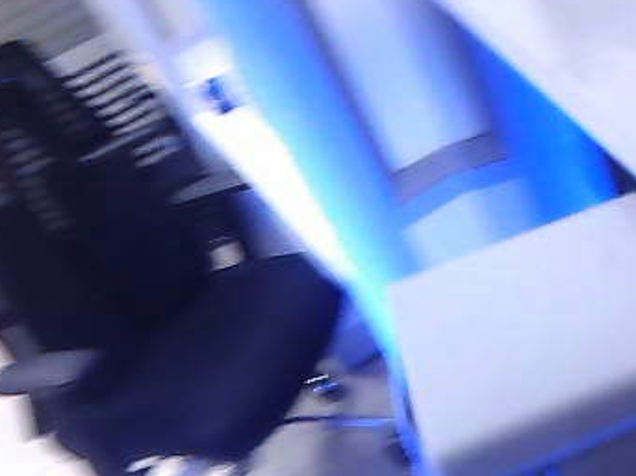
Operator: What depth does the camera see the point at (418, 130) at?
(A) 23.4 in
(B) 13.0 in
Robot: A
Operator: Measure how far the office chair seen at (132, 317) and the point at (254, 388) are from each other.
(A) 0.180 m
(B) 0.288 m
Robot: B
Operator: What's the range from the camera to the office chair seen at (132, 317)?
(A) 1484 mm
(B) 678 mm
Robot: A
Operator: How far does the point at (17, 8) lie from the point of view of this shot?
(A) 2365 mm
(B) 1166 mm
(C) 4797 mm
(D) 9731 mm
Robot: A
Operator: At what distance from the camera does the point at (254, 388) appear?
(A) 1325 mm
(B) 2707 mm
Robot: A
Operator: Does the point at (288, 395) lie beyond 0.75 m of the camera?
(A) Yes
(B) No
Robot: A
